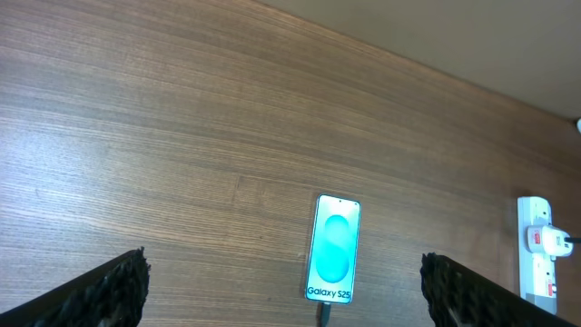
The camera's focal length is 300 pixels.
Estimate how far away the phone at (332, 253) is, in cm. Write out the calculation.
True size ≈ 14.6 cm
Endpoints: (328, 302), (338, 197)
Size in pixels = √((338 − 328)² + (302 − 197)²) = 105 px
Distance from the camera = focal length × true size / size in pixels = 300 × 14.6 / 105 = 41.7 cm
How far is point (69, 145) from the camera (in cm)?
35.1
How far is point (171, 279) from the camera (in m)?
0.35
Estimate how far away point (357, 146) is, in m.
0.48
